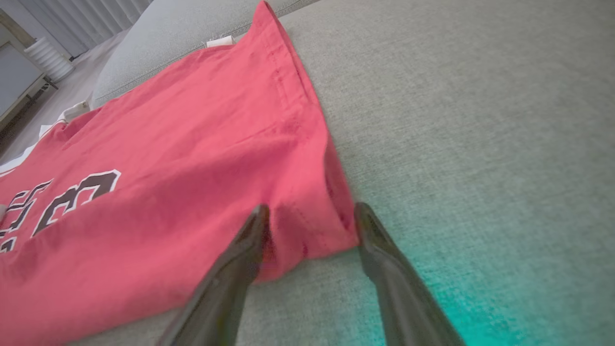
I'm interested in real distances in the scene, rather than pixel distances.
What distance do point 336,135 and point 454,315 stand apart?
0.093 meters

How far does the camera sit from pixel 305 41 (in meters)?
0.197

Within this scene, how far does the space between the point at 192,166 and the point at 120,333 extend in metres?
0.083

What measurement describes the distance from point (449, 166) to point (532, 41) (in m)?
0.102

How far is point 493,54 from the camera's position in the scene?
0.128 metres

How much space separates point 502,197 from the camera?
0.089m

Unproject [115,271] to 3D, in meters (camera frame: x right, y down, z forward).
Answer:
(-0.094, 0.039, 0.113)

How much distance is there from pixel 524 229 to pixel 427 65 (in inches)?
4.09

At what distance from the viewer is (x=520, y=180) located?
0.091 metres

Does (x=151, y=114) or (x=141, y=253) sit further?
(x=151, y=114)

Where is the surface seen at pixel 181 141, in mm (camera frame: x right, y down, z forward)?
(-81, -33, 152)

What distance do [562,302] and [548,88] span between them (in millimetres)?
99

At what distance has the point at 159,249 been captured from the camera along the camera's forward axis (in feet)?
0.375

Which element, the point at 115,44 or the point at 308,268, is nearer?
the point at 308,268

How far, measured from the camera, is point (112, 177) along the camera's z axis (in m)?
0.160

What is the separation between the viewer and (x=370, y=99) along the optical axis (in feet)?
0.438

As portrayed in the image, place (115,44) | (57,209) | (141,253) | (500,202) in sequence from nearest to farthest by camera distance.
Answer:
(500,202)
(141,253)
(57,209)
(115,44)

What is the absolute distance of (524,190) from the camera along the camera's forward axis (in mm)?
88

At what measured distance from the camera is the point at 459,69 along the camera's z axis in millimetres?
129

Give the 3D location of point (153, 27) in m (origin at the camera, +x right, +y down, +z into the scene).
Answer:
(-0.343, -0.367, 0.512)

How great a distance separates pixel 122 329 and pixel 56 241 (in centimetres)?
7.2

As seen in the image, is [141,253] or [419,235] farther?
[141,253]

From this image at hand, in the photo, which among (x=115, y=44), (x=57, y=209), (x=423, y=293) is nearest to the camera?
(x=423, y=293)
